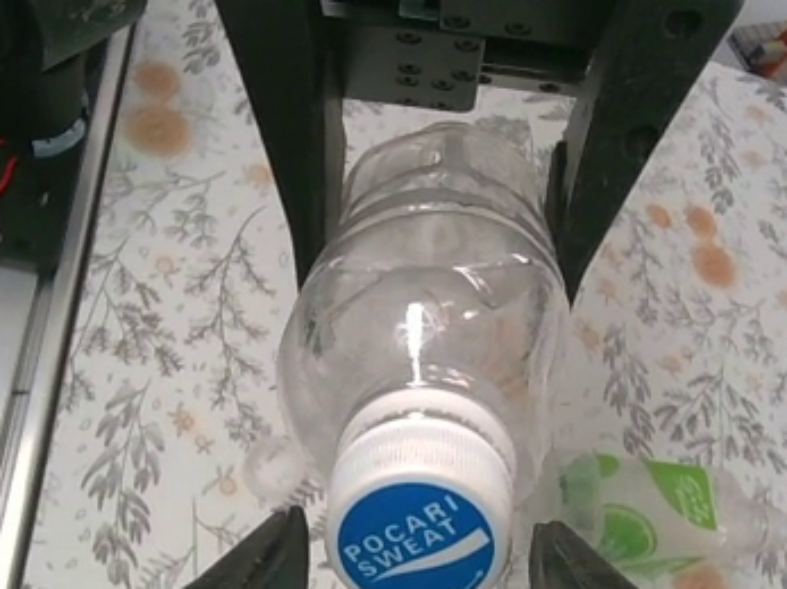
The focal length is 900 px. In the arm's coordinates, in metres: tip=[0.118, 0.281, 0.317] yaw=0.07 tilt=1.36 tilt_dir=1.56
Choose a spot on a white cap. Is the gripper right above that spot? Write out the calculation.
White cap: pixel (420, 485)
Spot straight below the gripper: (418, 539)
Gap right in the image ≈ -0.006 m
Gap up in the image ≈ 0.001 m
Image right, in the arm's axes = (cos(yaw), sin(yaw)) = (cos(0.07), sin(0.07)) = (0.998, 0.070)
Image up, in the arm's axes = (-sin(yaw), cos(yaw)) = (-0.070, 0.998)
Move = gap right * image right + gap up * image up = -0.006 * (0.998, 0.070) + 0.001 * (-0.070, 0.998) = (-0.006, 0.001) m
Target = tip + move = (0.118, 0.281) + (-0.006, 0.001) = (0.112, 0.282) m
Distance to move = sqrt((-0.006)^2 + 0.001^2) = 0.006 m
Lined up (within 0.02 m)? 0.006 < 0.02, so yes
